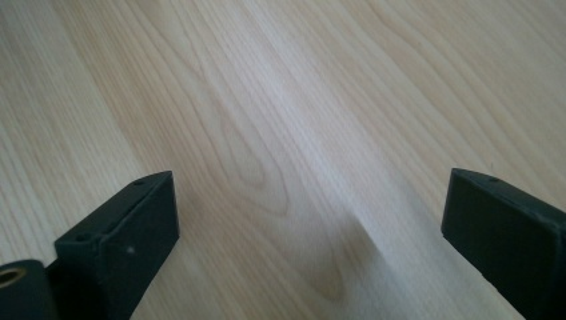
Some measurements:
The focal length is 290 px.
**Can you tell how far the point at (534, 234) is from the camera (cm)?**
6.2

**Depth to the point at (148, 106), please. [cm]**
11.2

**What distance separates the point at (151, 260) from the point at (519, 243) (cm)?**
8.5

**Any idea how far the point at (148, 106) is from the point at (260, 234) (cm)?**
6.6

**How far off is the point at (214, 304) from whoever took this picture (cm)?**
9.5

